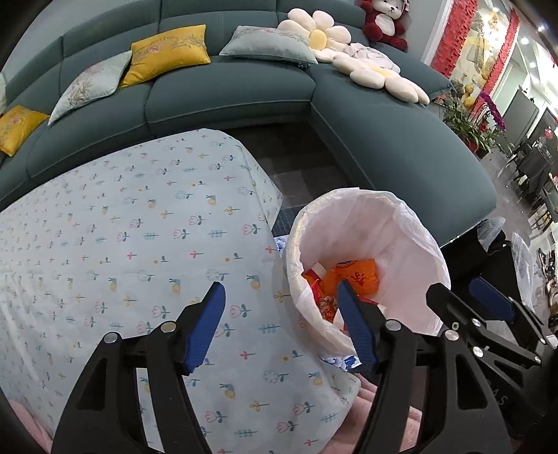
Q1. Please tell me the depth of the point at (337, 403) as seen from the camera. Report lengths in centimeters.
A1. Maybe 18.5 cm.

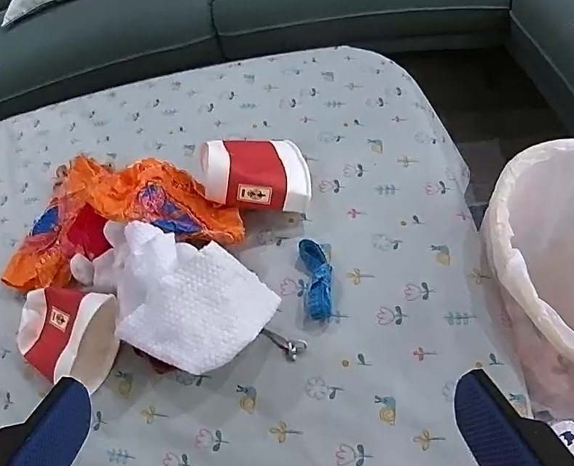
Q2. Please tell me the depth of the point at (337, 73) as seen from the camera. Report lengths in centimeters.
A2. Maybe 52.2 cm.

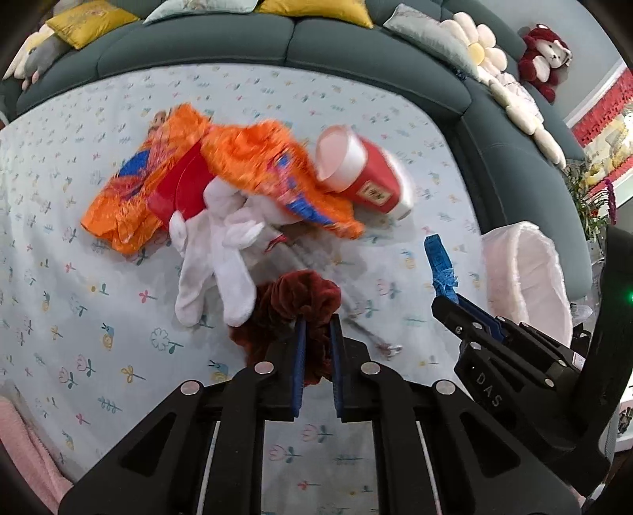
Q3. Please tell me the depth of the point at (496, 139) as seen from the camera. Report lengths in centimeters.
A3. Maybe 58.4 cm.

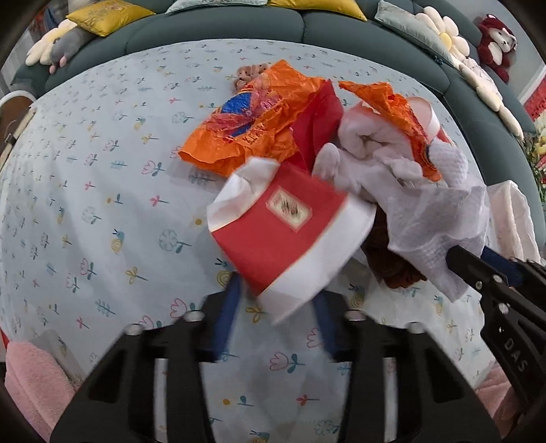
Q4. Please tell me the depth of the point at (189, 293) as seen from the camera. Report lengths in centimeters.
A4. Maybe 13.2 cm.

